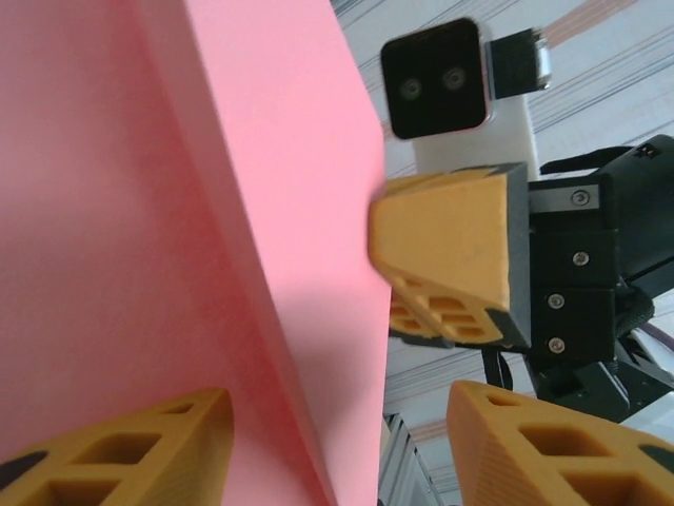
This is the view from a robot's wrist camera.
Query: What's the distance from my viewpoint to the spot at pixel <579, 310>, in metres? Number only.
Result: 0.138
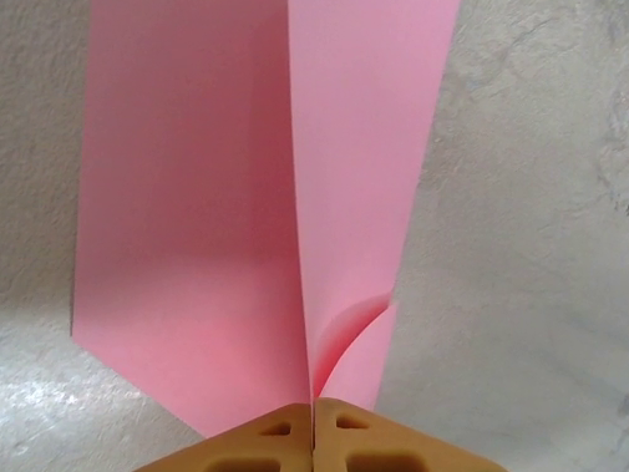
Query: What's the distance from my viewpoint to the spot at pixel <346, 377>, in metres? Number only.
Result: 0.165
